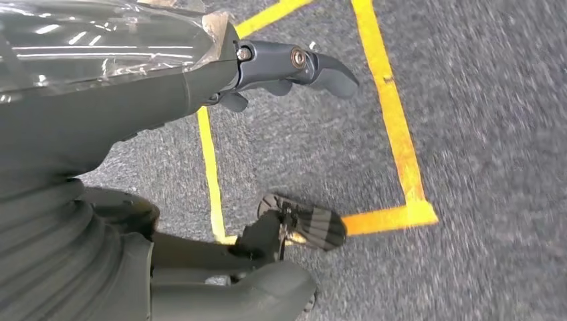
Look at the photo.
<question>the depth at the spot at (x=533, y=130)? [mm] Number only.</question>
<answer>616</answer>
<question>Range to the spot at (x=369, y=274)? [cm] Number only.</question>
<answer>74.0</answer>
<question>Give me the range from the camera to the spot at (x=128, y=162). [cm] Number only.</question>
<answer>103.4</answer>
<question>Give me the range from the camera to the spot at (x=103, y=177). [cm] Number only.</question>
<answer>107.8</answer>
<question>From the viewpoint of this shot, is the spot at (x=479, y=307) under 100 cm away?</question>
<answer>Yep.</answer>
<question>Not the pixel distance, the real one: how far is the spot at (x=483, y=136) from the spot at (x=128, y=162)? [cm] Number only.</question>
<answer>108.1</answer>
